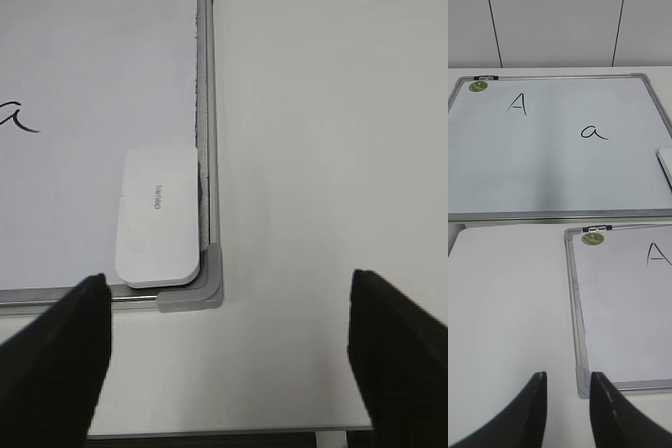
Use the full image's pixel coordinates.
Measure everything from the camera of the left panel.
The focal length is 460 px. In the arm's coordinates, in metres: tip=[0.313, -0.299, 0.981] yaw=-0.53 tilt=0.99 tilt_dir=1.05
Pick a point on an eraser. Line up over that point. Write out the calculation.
Eraser: pixel (161, 215)
Where the gripper would land: (228, 417)
Offset right in the picture: about -0.052 m
Offset up in the picture: about 0.141 m
Picture right, in the arm's axes = (cos(yaw), sin(yaw)) = (cos(-0.53), sin(-0.53)) = (0.863, -0.506)
Picture up, in the arm's axes = (-sin(yaw), cos(yaw)) = (0.506, 0.863)
Move = offset right * picture right + offset up * picture up = -0.052 * (0.863, -0.506) + 0.141 * (0.506, 0.863) = (0.026, 0.148) m
Target = tip + move = (0.313, -0.299) + (0.026, 0.148) = (0.339, -0.151) m
Length of the move = sqrt(0.026^2 + 0.148^2) = 0.150 m
Already lined up (within 0.02 m)? 0.150 >= 0.02, so no
